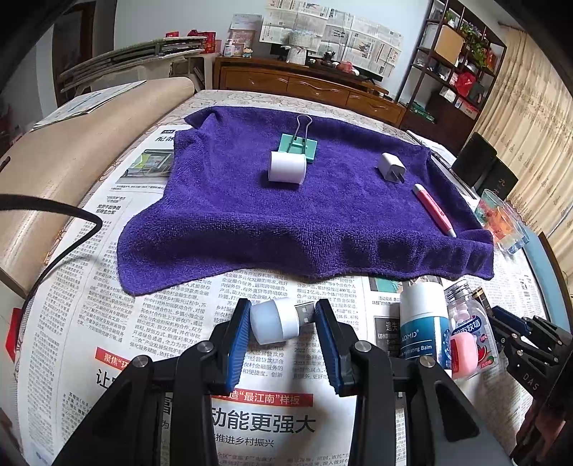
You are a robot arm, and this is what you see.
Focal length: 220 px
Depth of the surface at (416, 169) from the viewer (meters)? 0.279m
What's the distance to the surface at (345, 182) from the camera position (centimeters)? 21.9cm
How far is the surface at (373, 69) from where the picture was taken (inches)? 55.7in
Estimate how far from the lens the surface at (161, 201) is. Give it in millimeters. 120mm
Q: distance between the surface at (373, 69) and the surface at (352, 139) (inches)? 80.6in
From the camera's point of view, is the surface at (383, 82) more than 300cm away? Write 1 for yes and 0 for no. 0
